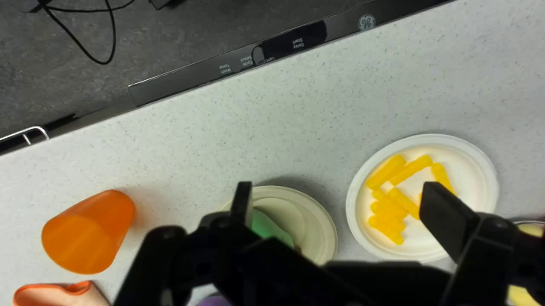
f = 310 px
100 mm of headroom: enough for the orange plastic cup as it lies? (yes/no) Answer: Yes
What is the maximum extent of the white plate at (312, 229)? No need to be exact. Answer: Looks like 116 mm.
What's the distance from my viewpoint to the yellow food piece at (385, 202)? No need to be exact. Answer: It's roughly 382 mm from the lens.
